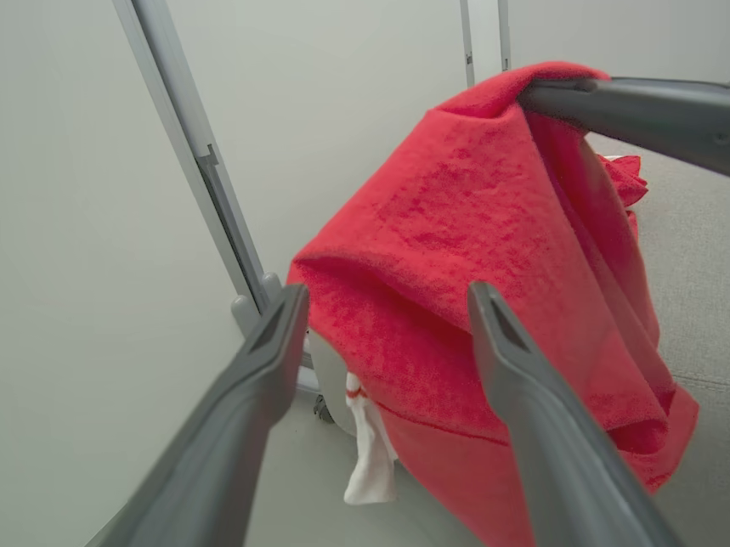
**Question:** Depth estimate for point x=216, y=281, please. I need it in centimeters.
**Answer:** It's 73.8 centimeters away.

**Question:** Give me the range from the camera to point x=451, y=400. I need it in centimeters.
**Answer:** The camera is 13.4 centimeters from point x=451, y=400.

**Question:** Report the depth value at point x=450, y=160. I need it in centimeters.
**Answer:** It's roughly 13.2 centimeters from the lens.

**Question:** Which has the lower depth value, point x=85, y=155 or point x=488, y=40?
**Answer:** Point x=85, y=155 is the nearer one.

